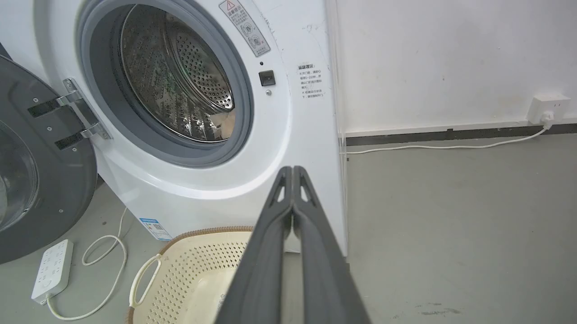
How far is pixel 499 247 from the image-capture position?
51.3cm

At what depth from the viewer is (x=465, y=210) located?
2.010 ft

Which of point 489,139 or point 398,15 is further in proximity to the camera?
point 489,139

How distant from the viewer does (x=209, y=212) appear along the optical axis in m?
0.56

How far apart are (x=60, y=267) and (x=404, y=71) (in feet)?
4.46

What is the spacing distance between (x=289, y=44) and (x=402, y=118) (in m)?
0.72

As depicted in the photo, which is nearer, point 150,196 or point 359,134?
point 150,196

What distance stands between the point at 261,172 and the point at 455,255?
51.9 centimetres

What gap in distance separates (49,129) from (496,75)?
1.21 metres

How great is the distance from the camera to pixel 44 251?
80.9 centimetres

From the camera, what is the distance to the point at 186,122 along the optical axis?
56.8 cm

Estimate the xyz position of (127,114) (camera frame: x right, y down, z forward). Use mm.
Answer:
(-352, -102, 484)

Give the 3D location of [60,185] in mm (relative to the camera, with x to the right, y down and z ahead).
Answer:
(-486, 57, 457)

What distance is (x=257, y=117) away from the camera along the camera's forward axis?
0.38 meters

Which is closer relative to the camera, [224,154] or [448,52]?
[224,154]

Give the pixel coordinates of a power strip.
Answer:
(52,270)

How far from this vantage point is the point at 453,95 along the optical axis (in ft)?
2.49

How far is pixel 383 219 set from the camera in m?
0.65
